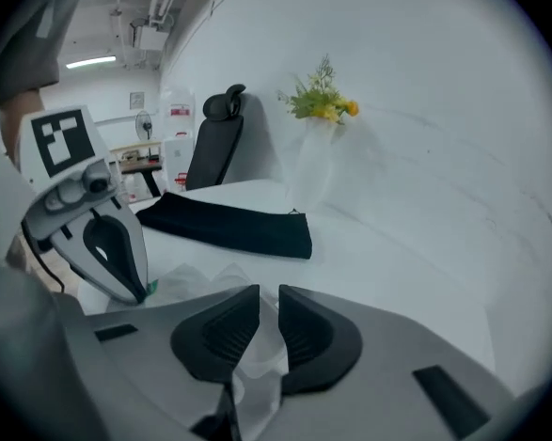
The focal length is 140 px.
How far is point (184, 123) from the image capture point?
0.978 metres

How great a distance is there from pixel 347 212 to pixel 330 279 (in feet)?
0.905

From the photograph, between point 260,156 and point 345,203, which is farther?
point 260,156

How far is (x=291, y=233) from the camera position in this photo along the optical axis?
254 mm

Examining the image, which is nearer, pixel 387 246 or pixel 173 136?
pixel 387 246

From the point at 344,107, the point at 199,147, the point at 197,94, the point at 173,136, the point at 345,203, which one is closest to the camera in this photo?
the point at 344,107

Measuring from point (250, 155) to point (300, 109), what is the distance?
409 millimetres

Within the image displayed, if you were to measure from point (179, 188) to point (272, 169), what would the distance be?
3.432 ft

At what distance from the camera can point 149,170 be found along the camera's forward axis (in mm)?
529

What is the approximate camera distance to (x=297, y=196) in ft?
1.279

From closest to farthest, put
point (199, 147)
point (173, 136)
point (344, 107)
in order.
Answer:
1. point (344, 107)
2. point (199, 147)
3. point (173, 136)

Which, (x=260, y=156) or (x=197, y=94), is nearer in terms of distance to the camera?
(x=260, y=156)

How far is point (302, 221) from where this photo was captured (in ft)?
0.918

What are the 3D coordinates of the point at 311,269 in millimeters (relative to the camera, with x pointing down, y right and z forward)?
(80, 58, 222)

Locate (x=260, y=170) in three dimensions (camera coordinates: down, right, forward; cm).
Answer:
(-23.1, -7.3, 63.3)

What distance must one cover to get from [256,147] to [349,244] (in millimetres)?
554

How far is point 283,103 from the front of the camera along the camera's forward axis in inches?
17.14

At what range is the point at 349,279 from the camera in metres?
0.213

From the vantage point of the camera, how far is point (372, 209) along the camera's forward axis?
0.360 metres

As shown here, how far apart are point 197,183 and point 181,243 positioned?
570 millimetres

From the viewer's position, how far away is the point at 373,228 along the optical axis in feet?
1.221

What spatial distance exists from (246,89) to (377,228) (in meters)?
0.781

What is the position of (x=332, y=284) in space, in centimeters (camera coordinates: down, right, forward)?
(9.9, 8.7, 20.2)
